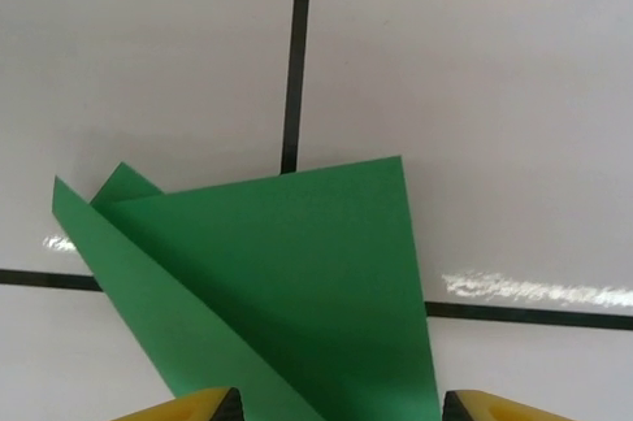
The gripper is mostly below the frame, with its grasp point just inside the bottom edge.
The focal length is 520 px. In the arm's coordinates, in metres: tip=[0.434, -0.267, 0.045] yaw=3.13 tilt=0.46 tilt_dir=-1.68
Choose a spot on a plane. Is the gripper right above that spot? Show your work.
Plane: pixel (300, 302)
Where the gripper would land: (337, 375)
Gap right in the picture ≈ -0.008 m
Gap up in the picture ≈ 0.017 m
Picture right, in the arm's axes = (cos(yaw), sin(yaw)) = (cos(3.13), sin(3.13)) = (-1.000, 0.012)
Picture up, in the arm's axes = (-sin(yaw), cos(yaw)) = (-0.012, -1.000)
Move = gap right · picture right + gap up · picture up = -0.008 · (-1.000, 0.012) + 0.017 · (-0.012, -1.000) = (0.008, -0.017) m
Goal = tip + move = (0.434, -0.267) + (0.008, -0.017) = (0.442, -0.284) m
Length of the move = √(0.008² + (-0.017)²) = 0.019 m
Lined up (within 0.02 m)? 0.019 < 0.02, so yes
